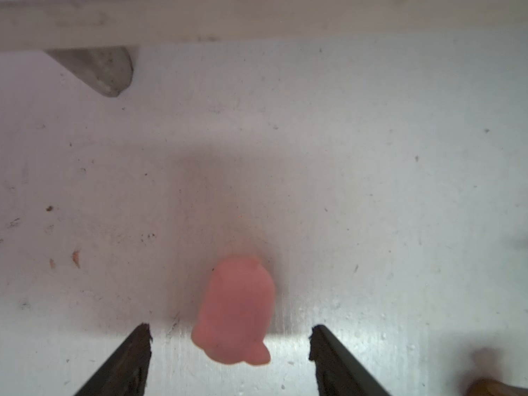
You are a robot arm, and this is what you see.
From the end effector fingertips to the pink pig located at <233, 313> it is 10 mm.
